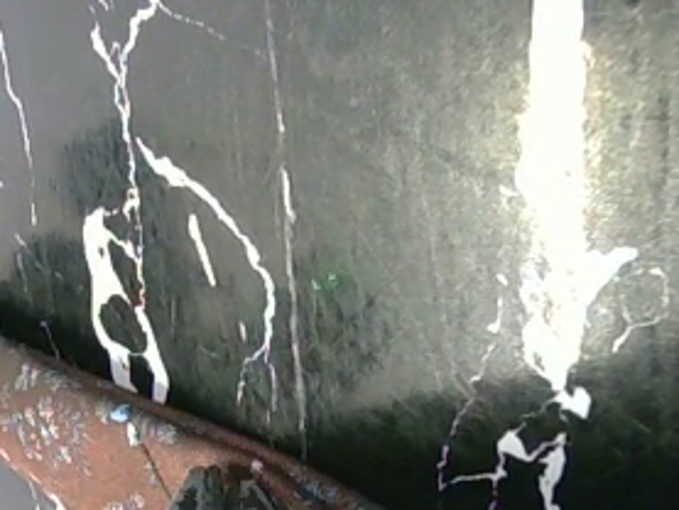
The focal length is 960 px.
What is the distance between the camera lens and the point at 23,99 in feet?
0.60

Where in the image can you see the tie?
[8, 413]

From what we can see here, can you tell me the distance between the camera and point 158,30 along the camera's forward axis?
0.14m

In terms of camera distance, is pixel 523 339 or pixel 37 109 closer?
pixel 523 339

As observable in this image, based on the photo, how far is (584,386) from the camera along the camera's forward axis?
0.321 ft

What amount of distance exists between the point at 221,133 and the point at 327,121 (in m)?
0.02

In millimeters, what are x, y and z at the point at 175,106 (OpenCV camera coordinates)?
(-24, -22, 144)

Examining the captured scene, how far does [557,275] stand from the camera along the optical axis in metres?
0.10

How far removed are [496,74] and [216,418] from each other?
0.263 ft

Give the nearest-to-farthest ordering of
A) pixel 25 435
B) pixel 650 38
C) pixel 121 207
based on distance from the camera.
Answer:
pixel 650 38 → pixel 121 207 → pixel 25 435

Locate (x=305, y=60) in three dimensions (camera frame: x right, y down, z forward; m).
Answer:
(-0.004, -0.023, 0.120)

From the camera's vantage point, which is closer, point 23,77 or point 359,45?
point 359,45

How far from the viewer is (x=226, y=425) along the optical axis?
0.503 ft

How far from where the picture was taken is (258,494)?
13.4cm

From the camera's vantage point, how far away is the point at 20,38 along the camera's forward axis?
0.18 meters

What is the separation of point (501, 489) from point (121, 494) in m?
0.08

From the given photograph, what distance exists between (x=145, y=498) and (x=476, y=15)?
98mm

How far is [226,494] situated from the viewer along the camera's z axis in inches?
5.47
